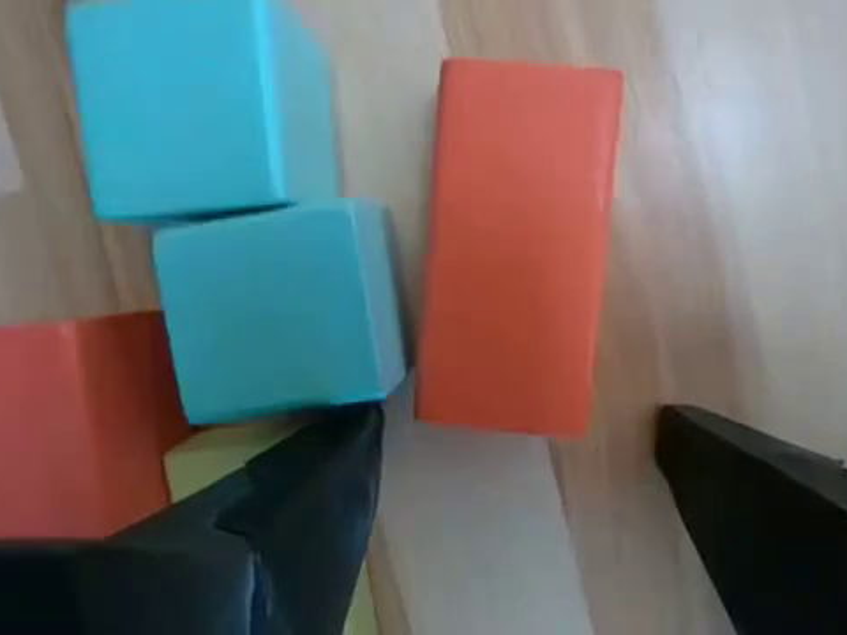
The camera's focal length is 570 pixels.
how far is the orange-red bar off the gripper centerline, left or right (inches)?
left: 0.2 inches
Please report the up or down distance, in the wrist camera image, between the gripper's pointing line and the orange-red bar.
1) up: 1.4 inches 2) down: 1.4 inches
1
